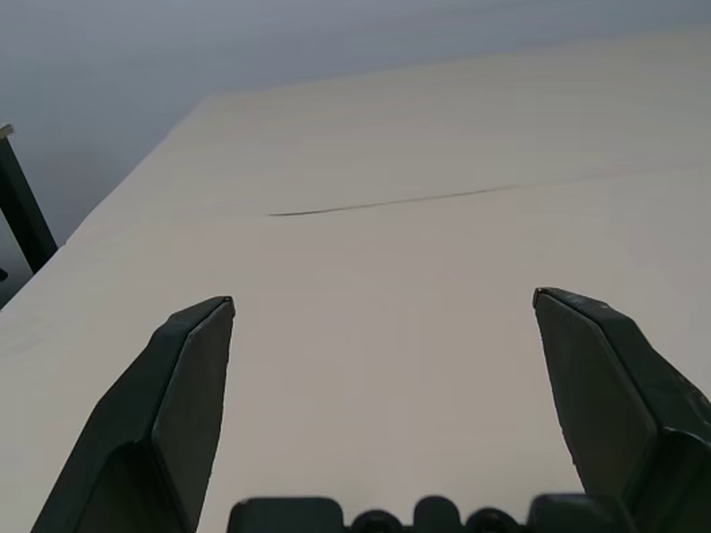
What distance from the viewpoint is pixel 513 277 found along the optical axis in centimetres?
31.7

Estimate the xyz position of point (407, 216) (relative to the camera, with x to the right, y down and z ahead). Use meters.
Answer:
(0.040, -0.038, 0.411)

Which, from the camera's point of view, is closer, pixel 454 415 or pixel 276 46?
pixel 454 415

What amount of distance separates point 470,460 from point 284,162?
0.424 m

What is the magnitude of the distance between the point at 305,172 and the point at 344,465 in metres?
0.363

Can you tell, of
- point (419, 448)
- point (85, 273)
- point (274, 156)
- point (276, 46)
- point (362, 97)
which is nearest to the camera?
point (419, 448)

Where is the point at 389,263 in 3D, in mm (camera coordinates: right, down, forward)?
(23, -2, 353)

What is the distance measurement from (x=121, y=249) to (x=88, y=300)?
7.8 centimetres

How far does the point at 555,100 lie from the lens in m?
0.628

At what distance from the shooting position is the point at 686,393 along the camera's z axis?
0.255ft

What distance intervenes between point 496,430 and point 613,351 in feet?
0.472

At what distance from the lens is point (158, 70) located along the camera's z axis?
103.8 cm

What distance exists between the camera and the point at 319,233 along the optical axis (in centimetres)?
40.6

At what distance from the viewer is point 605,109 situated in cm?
57.1

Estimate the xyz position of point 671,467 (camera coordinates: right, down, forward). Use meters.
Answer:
(0.045, 0.028, 0.074)

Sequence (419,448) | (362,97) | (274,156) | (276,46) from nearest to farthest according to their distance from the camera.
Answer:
1. (419,448)
2. (274,156)
3. (362,97)
4. (276,46)

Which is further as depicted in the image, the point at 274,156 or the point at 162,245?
the point at 274,156

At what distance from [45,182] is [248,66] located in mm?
586

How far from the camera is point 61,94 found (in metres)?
1.095

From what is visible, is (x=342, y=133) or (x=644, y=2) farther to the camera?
(x=644, y=2)

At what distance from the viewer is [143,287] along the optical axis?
14.50 inches

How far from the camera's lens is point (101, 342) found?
31.4 centimetres

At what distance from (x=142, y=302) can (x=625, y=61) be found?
0.714 metres
